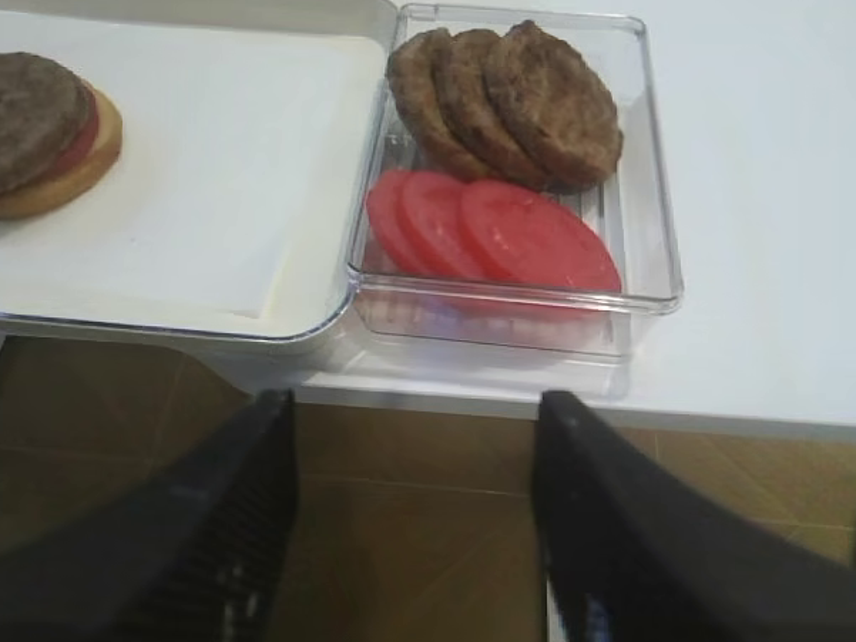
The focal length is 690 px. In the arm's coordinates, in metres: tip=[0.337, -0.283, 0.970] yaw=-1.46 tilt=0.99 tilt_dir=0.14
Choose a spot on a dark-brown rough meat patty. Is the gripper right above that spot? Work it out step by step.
Dark-brown rough meat patty: at (12, 118)
Going straight down, the gripper lands at: (431, 615)
Gap right in the picture ≈ -0.198 m
Gap up in the picture ≈ 0.212 m
Picture right, in the arm's axes = (cos(yaw), sin(yaw)) = (cos(-1.46), sin(-1.46)) = (0.111, -0.994)
Picture up, in the arm's axes = (-sin(yaw), cos(yaw)) = (0.994, 0.111)
Move = gap right · picture right + gap up · picture up = -0.198 · (0.111, -0.994) + 0.212 · (0.994, 0.111) = (0.189, 0.220) m
Target = tip + move = (0.337, -0.283) + (0.189, 0.220) = (0.526, -0.063) m
Distance to move = √(0.189² + 0.220²) = 0.290 m
Lined up (within 0.02 m)? 0.290 ≥ 0.02, so no
